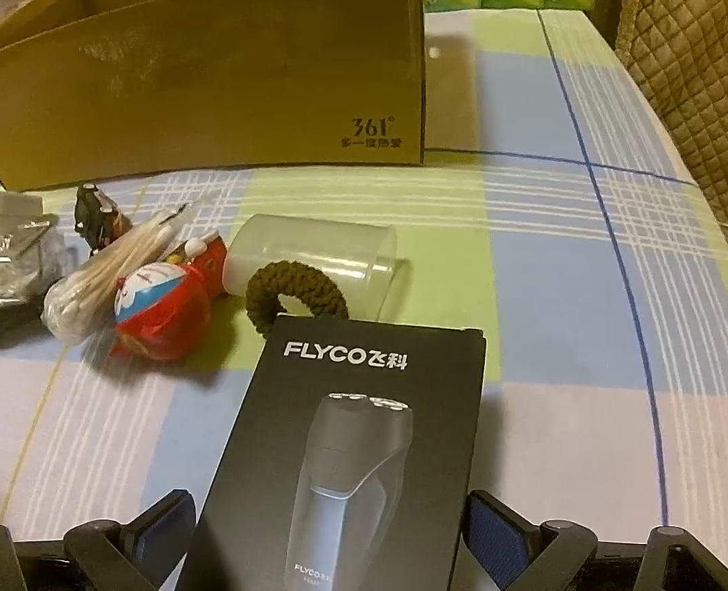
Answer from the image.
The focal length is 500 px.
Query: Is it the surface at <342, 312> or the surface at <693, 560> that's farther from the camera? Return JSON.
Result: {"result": "surface at <342, 312>"}
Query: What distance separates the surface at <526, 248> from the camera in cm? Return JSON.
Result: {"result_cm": 26.7}
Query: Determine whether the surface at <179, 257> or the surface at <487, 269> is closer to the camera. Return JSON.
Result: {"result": "surface at <179, 257>"}
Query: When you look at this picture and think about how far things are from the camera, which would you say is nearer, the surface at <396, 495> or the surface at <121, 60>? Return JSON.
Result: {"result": "surface at <396, 495>"}
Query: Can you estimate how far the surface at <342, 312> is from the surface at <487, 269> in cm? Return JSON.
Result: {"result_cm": 9.0}
